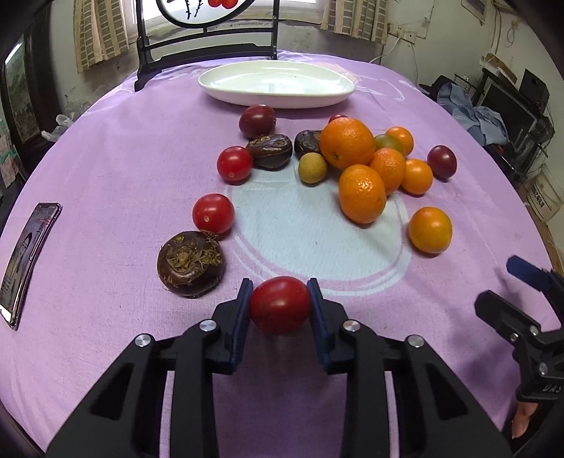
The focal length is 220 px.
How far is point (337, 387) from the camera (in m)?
0.095
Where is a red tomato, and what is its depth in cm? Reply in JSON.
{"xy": [281, 304], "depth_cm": 9.6}
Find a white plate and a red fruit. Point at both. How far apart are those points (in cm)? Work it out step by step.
White plate: pixel (273, 83), depth ≈ 32.8 cm
Red fruit: pixel (235, 159), depth ≈ 16.4 cm
Offset across the image ≈ 21.5 cm
Depth offset = 32.8 - 16.4 = 16.4 cm
Distance = sqrt(offset across the image^2 + depth offset^2) = sqrt(21.5^2 + 16.4^2) = 27.0 cm
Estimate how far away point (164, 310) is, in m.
0.116
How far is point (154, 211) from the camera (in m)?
0.158
